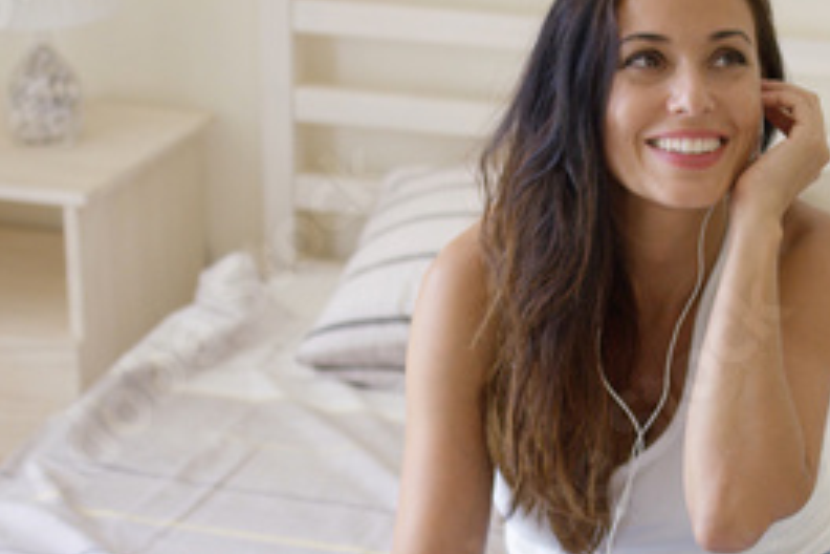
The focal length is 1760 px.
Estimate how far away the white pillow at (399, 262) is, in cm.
235.5
